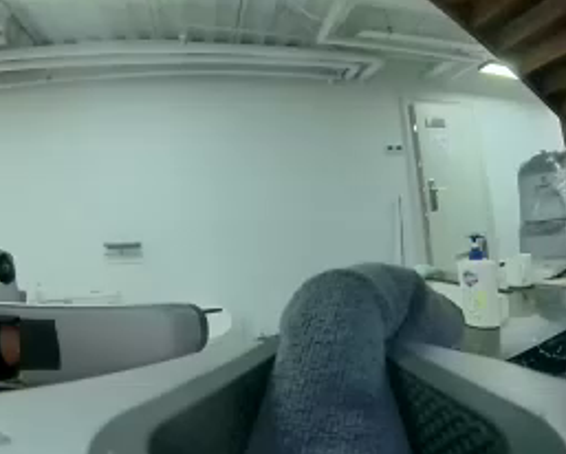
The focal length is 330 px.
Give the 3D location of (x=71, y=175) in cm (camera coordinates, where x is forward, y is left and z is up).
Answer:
(261.5, 179.0, 38.5)

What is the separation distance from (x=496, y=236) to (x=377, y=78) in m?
2.345

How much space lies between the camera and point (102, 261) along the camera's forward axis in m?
2.655

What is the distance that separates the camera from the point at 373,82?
10.575 ft

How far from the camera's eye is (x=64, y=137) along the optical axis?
8.524 ft

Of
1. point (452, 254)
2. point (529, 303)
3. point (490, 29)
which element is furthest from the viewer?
point (452, 254)

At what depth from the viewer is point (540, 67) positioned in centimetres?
180.7

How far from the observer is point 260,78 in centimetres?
296.9

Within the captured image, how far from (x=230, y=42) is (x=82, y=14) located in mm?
1308

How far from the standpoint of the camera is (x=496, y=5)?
160.7 centimetres

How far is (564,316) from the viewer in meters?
0.566

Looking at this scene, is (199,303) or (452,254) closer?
(199,303)

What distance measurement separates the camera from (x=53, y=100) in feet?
8.430

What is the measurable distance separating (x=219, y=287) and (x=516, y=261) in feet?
7.803

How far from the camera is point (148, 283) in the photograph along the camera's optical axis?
2.729 metres

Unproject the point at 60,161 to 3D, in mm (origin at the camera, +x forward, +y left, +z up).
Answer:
(2594, 1901, 491)

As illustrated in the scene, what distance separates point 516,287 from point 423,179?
2.629 meters

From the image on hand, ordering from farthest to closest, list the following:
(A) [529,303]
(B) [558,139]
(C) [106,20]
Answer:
(B) [558,139] → (C) [106,20] → (A) [529,303]

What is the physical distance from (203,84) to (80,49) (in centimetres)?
108.5

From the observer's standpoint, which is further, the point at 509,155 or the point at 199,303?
the point at 509,155

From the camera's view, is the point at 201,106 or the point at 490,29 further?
the point at 201,106

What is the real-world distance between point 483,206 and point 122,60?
156.77 inches

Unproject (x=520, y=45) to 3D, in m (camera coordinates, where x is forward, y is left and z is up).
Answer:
(1.814, -1.726, 1.309)
